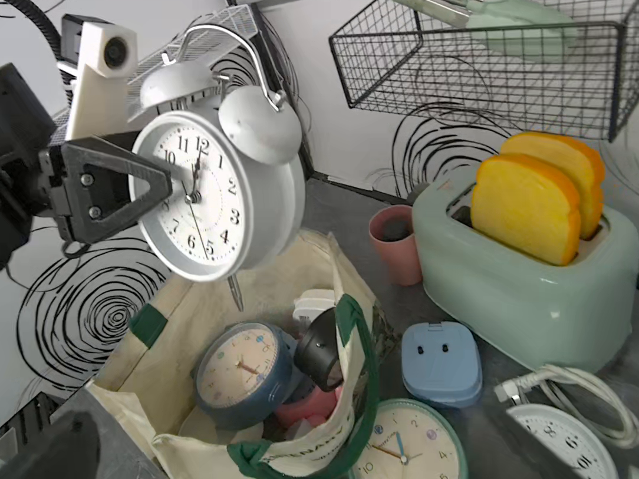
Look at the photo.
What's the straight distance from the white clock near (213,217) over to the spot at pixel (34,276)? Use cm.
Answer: 63.5
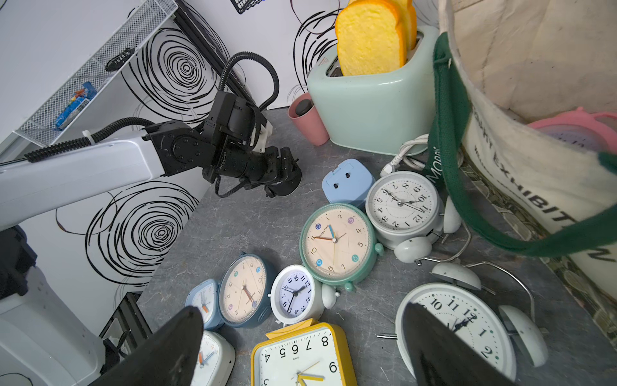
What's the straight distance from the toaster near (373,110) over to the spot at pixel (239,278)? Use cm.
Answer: 38.8
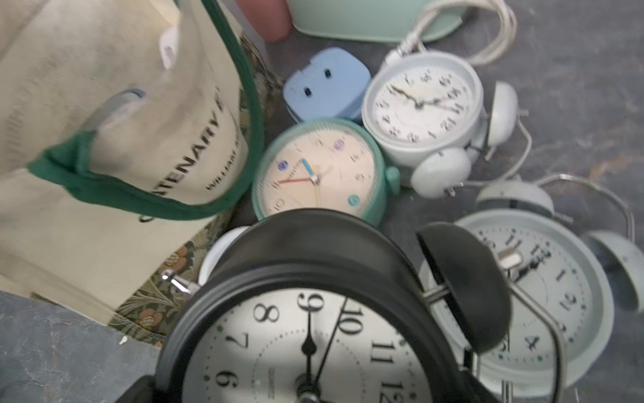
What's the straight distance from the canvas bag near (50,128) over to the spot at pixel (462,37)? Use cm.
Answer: 45.4
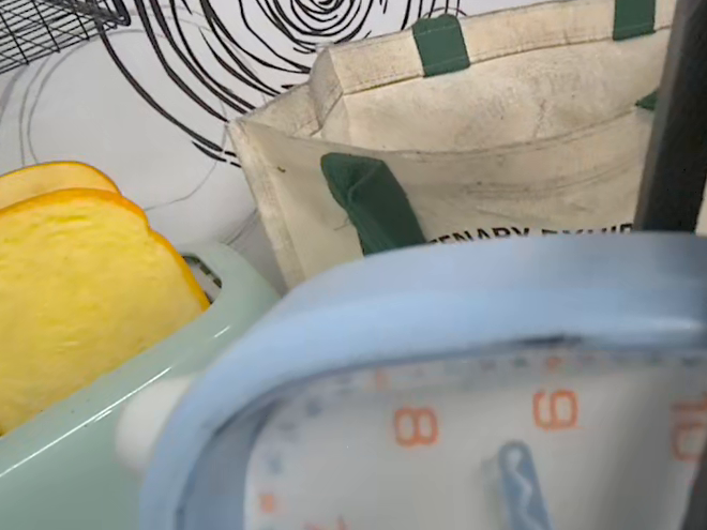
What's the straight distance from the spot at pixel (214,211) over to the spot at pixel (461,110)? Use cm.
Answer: 21.8
